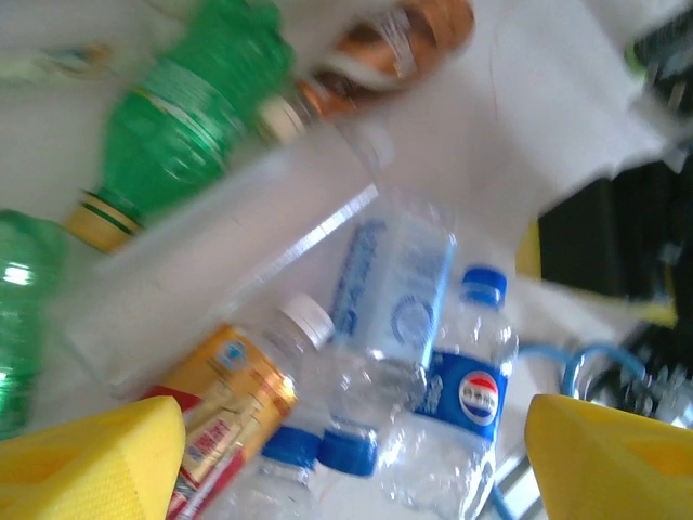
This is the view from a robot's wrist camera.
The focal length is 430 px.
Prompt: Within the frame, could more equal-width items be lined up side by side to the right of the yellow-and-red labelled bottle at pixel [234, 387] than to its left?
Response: Yes

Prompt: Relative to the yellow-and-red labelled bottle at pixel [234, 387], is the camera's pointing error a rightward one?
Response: Yes

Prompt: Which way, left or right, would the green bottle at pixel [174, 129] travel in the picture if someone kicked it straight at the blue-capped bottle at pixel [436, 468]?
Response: Right

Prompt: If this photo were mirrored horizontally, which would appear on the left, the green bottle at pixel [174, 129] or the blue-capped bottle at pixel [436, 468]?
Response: The blue-capped bottle

